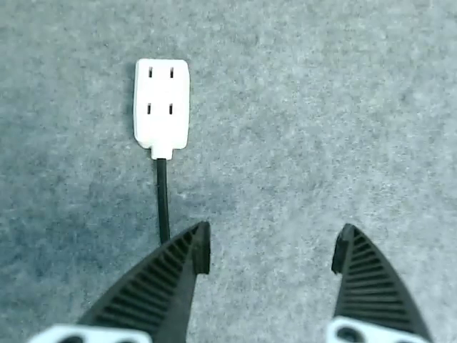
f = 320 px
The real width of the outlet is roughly 0.03 m.
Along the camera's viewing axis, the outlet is 0.18 m out.
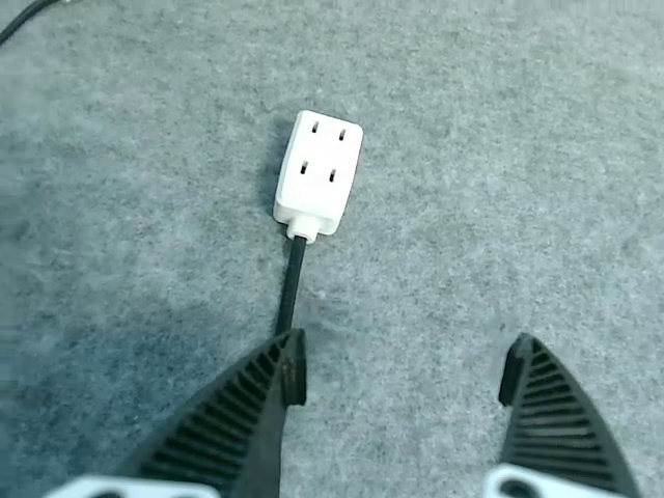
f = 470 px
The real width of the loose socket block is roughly 0.03 m.
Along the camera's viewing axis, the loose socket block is 0.20 m out.
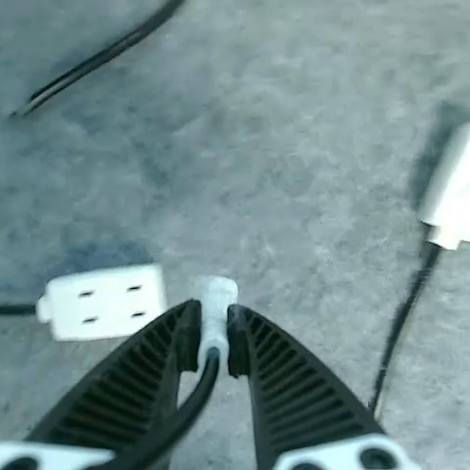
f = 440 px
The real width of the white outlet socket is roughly 0.03 m.
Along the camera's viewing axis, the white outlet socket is 0.20 m out.
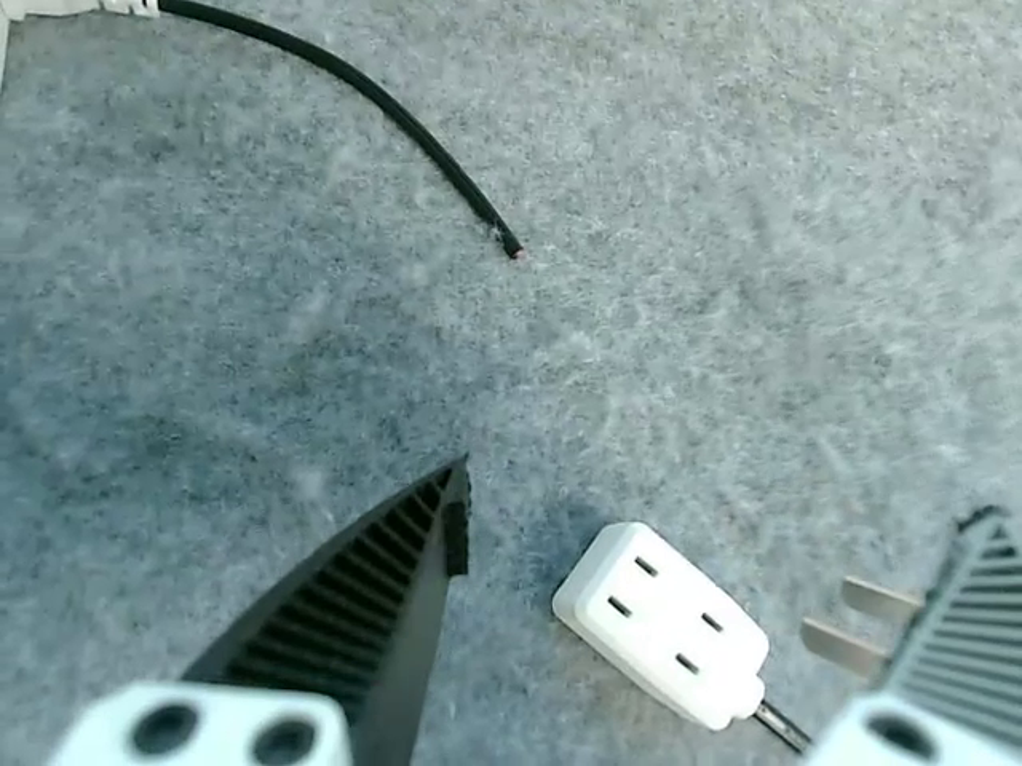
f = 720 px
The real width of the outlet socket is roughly 0.02 m.
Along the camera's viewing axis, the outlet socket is 0.13 m out.
